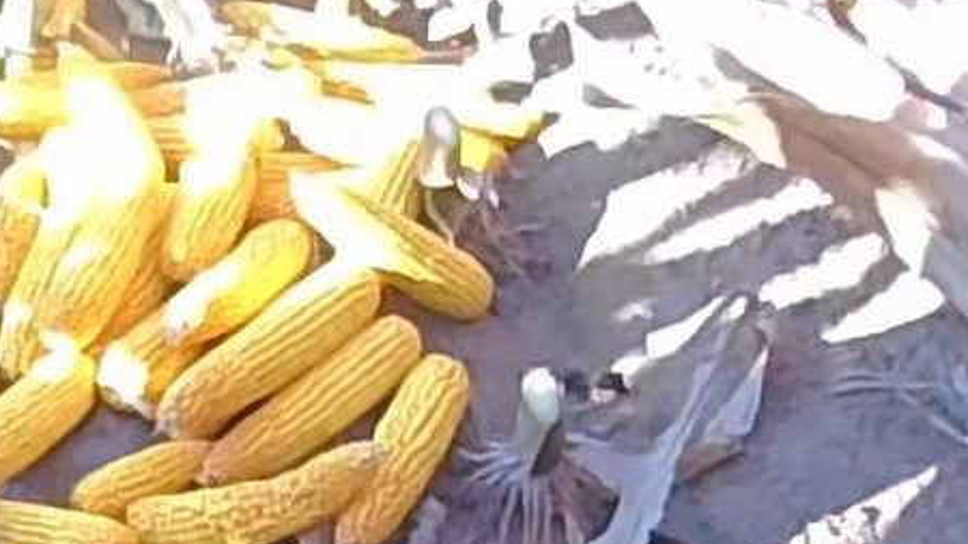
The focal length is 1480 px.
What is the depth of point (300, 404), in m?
1.058
